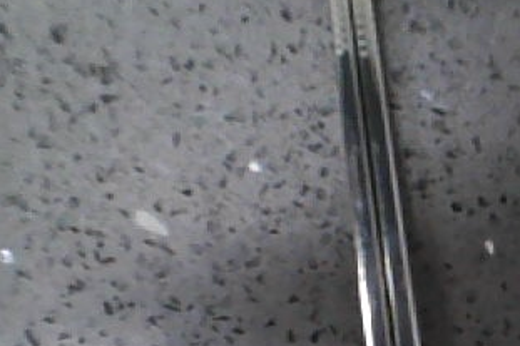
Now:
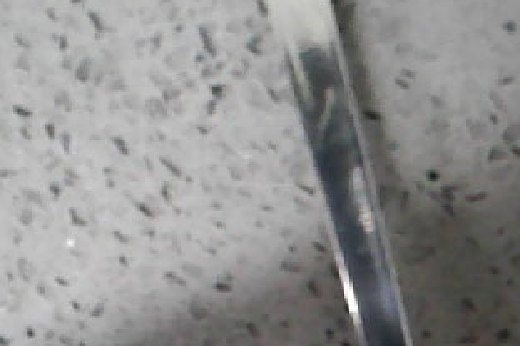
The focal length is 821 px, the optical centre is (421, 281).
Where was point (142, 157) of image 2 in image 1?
out of view
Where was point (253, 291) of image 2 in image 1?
out of view
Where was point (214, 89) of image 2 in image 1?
out of view
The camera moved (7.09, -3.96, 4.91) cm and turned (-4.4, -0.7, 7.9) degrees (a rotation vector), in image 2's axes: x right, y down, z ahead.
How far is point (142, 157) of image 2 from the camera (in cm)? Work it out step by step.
Same point in image 1: out of view, so can't triangulate
Estimated depth ≈ 11.3 cm
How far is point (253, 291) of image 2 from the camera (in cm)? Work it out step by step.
Same point in image 1: out of view, so can't triangulate
Estimated depth ≈ 11.8 cm
